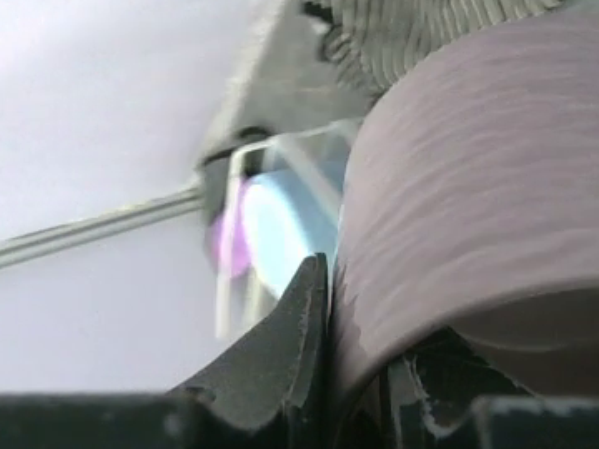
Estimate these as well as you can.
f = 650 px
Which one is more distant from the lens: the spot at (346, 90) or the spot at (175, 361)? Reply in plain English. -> My answer is the spot at (175, 361).
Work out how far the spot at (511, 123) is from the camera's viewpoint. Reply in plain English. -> About 10.9 centimeters.
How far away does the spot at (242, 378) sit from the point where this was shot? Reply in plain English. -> The depth is 8.4 centimeters.
